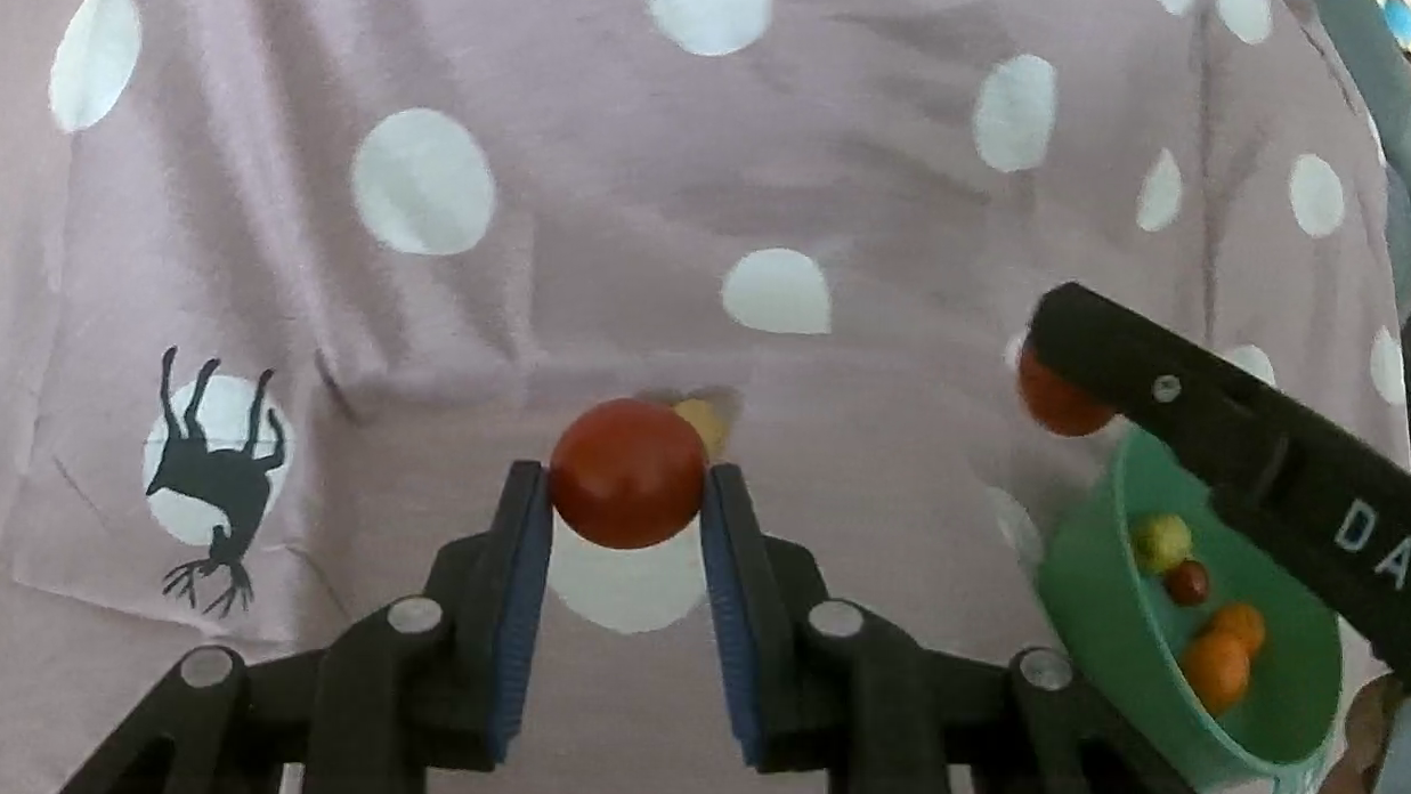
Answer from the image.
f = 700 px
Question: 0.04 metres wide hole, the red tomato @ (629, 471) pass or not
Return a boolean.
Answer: true

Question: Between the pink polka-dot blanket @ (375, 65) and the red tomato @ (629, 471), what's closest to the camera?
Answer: the red tomato

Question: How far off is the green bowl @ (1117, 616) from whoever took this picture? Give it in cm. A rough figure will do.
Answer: 20 centimetres

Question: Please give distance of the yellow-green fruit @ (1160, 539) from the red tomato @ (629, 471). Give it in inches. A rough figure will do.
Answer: 14 inches

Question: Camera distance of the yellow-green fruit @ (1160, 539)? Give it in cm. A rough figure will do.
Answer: 29 centimetres

